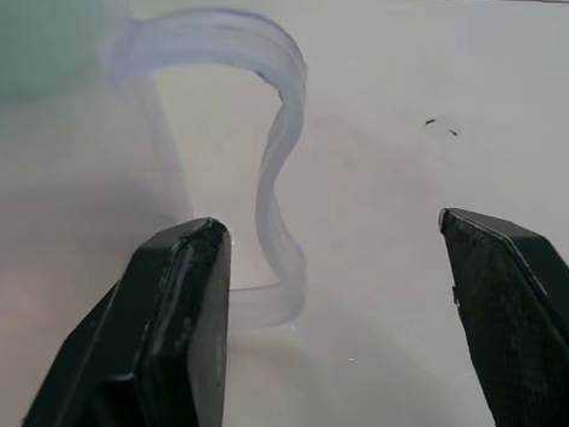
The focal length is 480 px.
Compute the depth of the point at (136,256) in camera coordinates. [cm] 7.3 centimeters
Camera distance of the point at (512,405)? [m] 0.068 meters
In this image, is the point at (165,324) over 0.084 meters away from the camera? no
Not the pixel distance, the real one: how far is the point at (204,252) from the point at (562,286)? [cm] 5.2 centimeters
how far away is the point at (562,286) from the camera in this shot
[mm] 62 millimeters
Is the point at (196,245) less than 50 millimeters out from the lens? no
